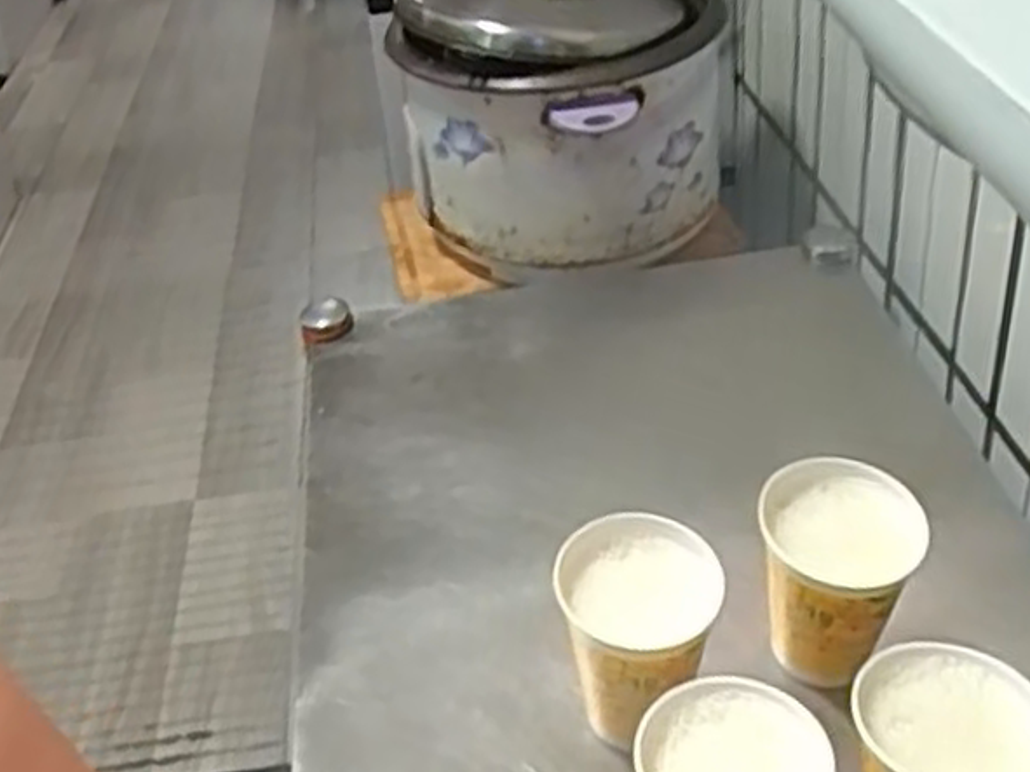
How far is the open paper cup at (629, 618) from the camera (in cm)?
58.3
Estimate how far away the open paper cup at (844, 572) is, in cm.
59.9
